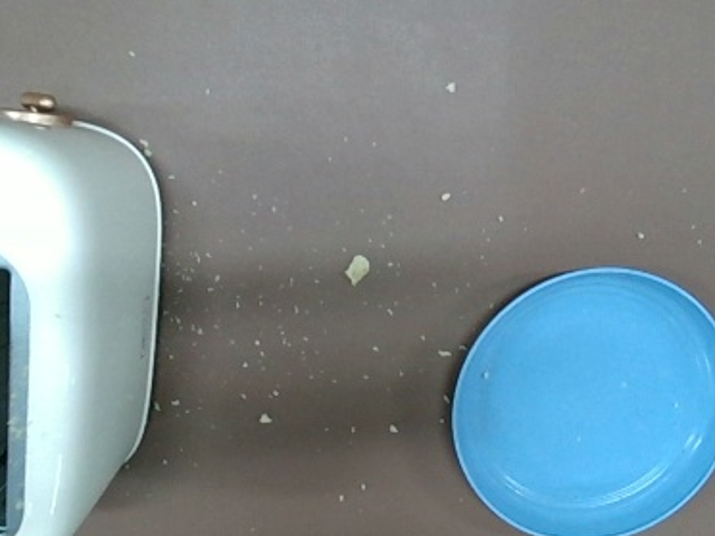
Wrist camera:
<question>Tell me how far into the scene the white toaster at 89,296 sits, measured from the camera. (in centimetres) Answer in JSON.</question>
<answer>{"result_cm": 34.8}</answer>
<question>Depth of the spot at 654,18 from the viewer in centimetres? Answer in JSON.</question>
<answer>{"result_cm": 48.5}</answer>
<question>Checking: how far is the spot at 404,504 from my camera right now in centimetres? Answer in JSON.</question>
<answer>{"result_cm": 53.3}</answer>
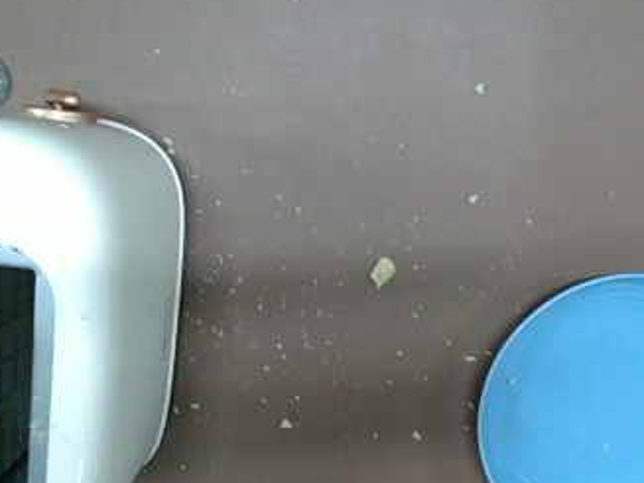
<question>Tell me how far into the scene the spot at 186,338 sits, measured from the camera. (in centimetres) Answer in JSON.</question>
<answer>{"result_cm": 51.2}</answer>
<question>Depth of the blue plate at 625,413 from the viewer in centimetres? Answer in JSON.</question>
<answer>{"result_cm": 50.8}</answer>
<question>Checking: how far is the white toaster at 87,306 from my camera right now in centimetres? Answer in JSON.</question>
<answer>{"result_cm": 34.3}</answer>
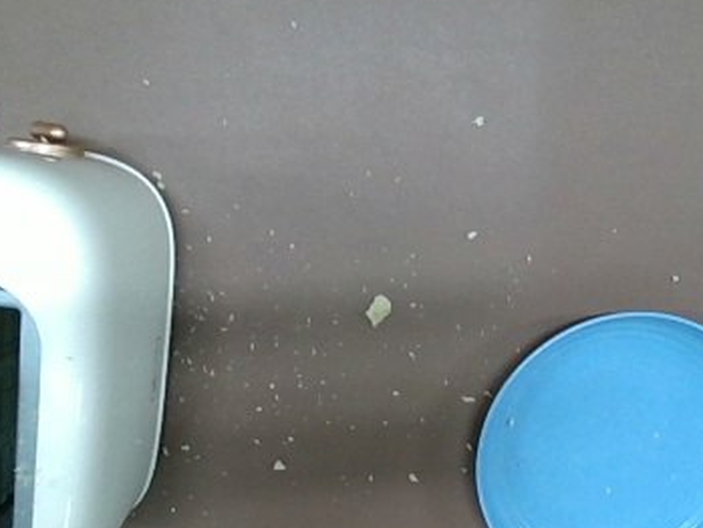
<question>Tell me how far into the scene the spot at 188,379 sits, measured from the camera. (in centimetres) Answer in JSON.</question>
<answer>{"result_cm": 50.2}</answer>
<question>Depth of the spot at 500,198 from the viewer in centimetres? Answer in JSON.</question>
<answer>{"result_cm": 49.5}</answer>
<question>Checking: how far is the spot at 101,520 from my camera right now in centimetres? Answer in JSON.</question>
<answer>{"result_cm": 38.1}</answer>
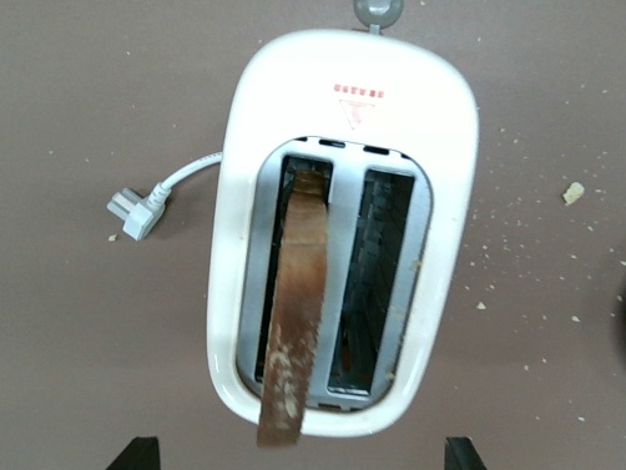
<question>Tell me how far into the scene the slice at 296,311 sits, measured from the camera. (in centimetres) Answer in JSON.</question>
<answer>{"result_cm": 18.0}</answer>
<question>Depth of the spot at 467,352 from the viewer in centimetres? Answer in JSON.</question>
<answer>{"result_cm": 44.0}</answer>
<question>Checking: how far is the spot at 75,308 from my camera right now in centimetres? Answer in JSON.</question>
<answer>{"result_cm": 43.9}</answer>
